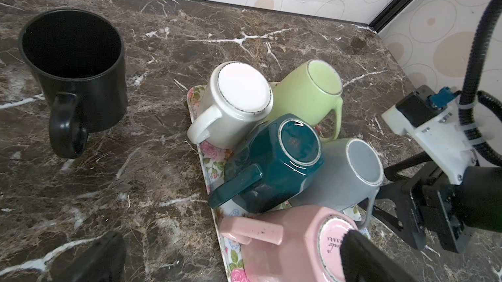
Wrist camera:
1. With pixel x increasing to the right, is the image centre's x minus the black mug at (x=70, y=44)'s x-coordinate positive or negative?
positive
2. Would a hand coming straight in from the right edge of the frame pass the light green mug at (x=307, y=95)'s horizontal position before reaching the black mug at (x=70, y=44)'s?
yes
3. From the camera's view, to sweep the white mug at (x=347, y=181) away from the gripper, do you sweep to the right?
yes
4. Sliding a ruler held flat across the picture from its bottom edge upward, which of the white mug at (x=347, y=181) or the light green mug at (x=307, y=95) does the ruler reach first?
the white mug
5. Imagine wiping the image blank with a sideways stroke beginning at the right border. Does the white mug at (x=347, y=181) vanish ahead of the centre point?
yes
